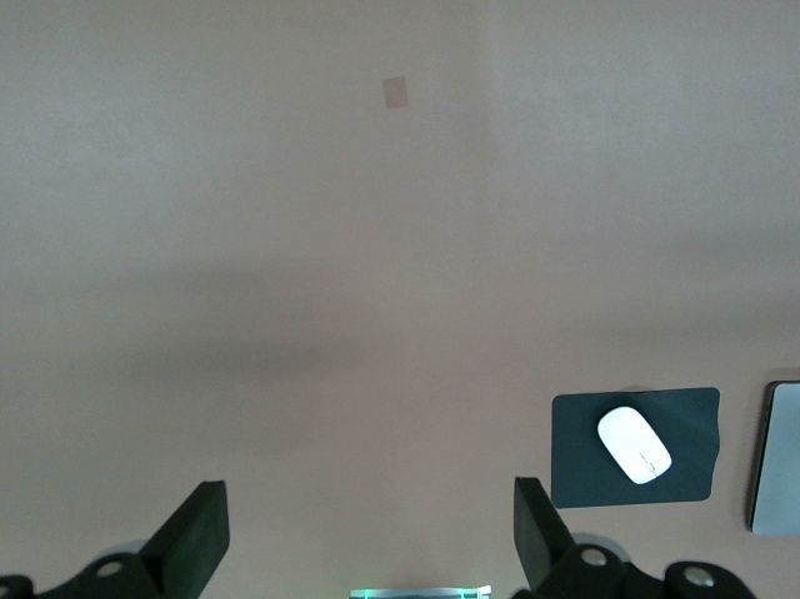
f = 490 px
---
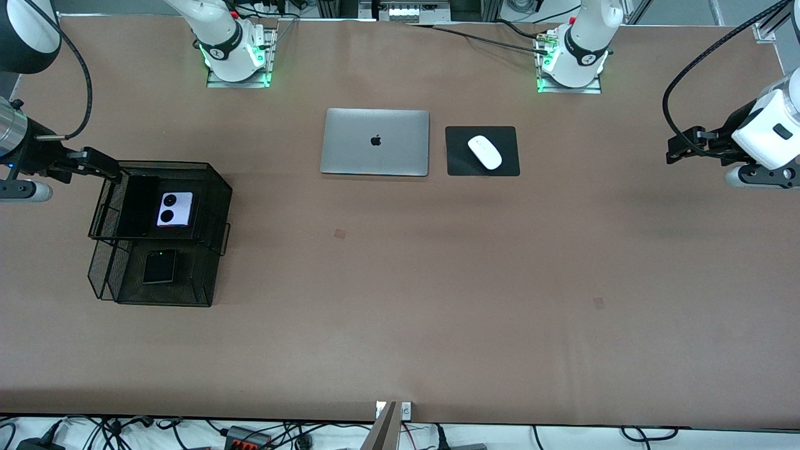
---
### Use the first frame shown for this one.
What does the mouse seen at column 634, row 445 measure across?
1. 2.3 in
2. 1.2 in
1

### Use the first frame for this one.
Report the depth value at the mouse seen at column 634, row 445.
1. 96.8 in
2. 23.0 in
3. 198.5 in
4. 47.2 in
2

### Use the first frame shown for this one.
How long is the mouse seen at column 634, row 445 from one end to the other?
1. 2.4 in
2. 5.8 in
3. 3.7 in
3

